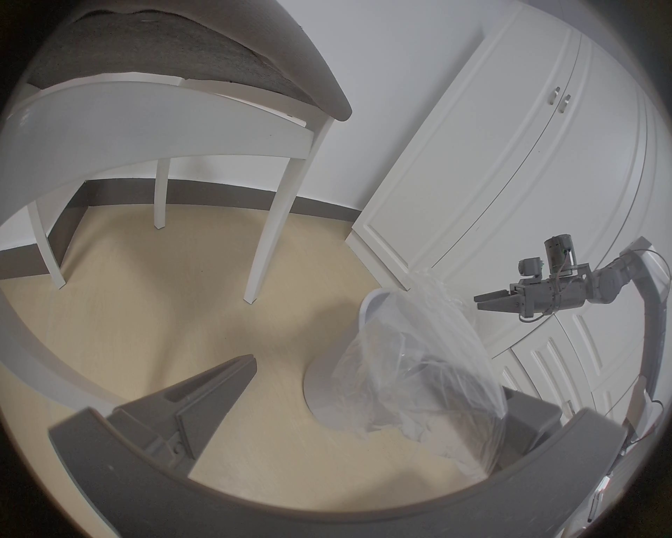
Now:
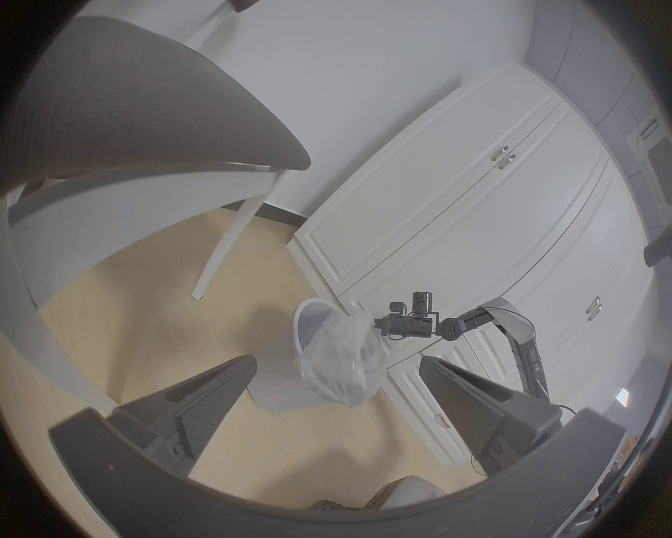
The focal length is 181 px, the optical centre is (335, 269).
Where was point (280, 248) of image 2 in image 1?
[339, 245]
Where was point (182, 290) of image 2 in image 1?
[233, 294]
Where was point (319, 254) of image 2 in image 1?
[381, 244]
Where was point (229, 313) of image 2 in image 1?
[285, 315]
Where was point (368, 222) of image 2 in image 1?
[432, 199]
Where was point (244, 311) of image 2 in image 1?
[303, 312]
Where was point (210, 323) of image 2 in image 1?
[265, 327]
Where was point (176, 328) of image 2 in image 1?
[225, 334]
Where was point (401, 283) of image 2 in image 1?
[483, 265]
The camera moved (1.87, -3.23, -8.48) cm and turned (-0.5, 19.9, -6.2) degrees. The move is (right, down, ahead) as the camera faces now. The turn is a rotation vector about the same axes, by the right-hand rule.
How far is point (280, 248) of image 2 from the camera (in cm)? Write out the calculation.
Same point in image 1: (339, 245)
Lens distortion: small
Corrected for the turn = (339, 245) rotated by (0.5, -19.9, 6.2) degrees = (277, 239)
Parallax in y = 239 - 248 = -9 px, too small to triangulate
Depth: about 90.4 cm
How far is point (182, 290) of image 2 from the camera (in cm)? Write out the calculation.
Same point in image 1: (233, 294)
Lens distortion: too large to triangulate
Depth: about 38.4 cm
